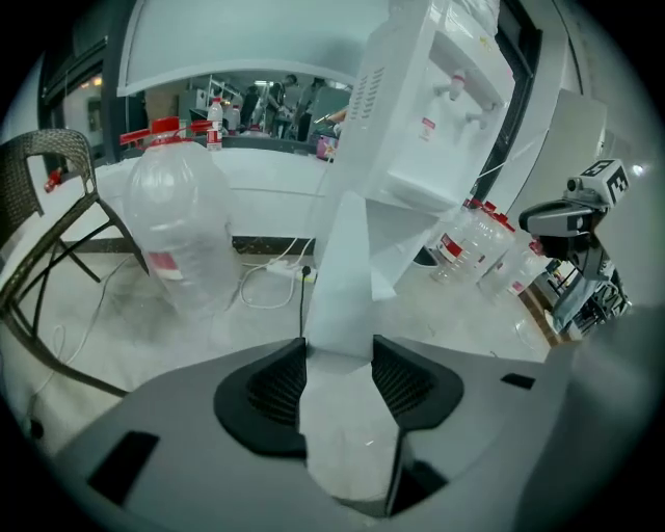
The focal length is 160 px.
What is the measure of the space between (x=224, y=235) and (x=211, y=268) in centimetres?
10.2

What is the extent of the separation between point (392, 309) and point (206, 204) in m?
0.688

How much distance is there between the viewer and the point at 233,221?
0.529 meters

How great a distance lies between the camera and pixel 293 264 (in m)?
0.598

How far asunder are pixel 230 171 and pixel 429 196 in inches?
23.71

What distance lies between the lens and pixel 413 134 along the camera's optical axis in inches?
8.85

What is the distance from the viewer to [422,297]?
0.689m

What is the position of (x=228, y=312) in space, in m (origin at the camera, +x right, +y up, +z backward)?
(-0.335, -0.154, -0.430)

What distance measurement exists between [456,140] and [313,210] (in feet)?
1.564

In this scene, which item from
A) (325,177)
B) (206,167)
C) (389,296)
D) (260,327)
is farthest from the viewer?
(389,296)

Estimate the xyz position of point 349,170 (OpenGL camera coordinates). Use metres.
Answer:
(0.035, 0.213, -0.328)

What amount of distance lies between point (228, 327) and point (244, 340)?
0.066 meters

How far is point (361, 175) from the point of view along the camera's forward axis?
282 mm

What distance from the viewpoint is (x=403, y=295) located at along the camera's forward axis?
2.189 ft

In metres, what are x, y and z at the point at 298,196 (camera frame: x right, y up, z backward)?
(-0.124, 0.235, -0.519)

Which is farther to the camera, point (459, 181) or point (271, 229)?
point (271, 229)

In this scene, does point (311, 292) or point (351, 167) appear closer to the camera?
point (351, 167)

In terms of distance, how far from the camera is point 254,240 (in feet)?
1.943

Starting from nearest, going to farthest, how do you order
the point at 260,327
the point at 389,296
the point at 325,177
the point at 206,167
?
the point at 206,167, the point at 260,327, the point at 325,177, the point at 389,296

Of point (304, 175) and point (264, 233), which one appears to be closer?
point (304, 175)

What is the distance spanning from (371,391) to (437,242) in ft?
2.802

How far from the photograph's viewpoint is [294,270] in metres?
0.577

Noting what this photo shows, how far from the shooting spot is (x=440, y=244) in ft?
2.628
